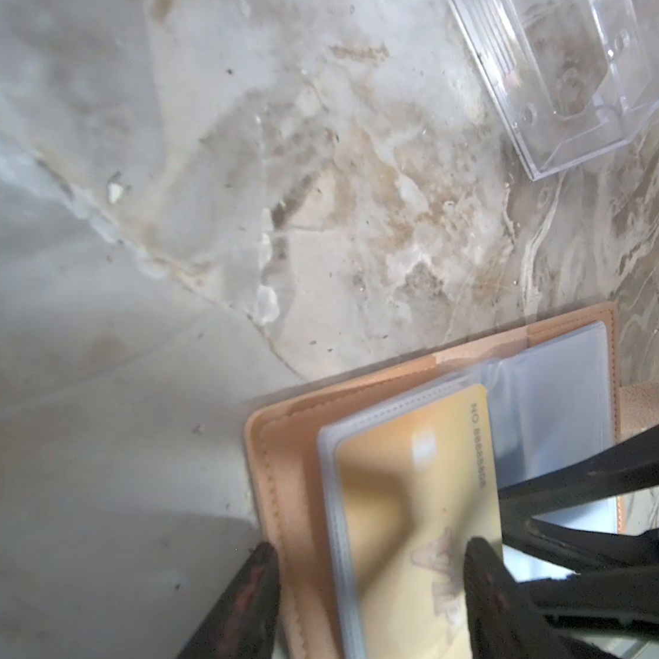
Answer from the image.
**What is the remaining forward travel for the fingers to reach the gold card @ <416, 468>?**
2.0 cm.

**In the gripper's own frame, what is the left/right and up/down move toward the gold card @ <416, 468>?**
1.3 cm right; 1.1 cm up.

